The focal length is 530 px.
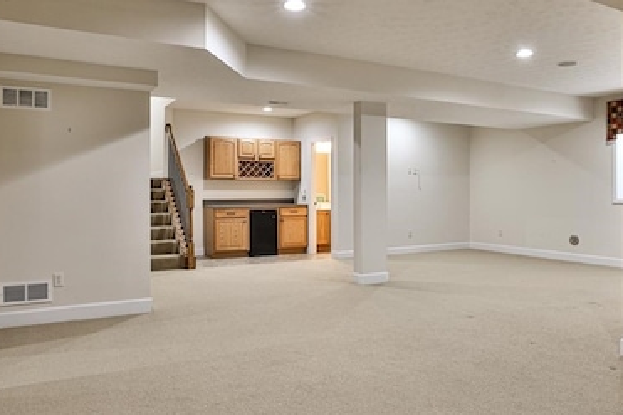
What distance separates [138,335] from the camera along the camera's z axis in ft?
14.3

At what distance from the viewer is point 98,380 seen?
11.0 ft

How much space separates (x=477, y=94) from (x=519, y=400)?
15.3ft

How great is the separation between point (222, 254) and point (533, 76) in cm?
568

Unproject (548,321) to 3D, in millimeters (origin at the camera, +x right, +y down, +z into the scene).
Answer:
(2118, 1019, 4670)

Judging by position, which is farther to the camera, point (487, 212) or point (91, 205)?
point (487, 212)

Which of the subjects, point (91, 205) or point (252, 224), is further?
point (252, 224)

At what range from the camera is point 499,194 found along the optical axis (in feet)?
31.6

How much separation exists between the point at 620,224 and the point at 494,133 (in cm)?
285

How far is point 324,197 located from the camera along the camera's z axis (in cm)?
1167

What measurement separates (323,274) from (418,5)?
4.17 meters

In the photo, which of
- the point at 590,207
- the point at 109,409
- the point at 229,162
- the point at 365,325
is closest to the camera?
the point at 109,409

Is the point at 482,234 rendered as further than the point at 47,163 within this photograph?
Yes

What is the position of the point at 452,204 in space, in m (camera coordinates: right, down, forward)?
(2.71, -0.07, 10.02)

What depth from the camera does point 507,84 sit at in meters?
6.96

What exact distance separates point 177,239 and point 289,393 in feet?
18.1

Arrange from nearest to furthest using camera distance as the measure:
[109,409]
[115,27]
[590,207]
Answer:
[109,409], [115,27], [590,207]

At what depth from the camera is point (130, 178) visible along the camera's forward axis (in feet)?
16.6

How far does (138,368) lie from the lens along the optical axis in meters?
3.55

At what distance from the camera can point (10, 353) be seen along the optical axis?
3.91 meters

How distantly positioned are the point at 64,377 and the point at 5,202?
74.8 inches

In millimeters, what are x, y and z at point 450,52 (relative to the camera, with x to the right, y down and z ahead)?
(1432, -1584, 5332)

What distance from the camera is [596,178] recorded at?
314 inches
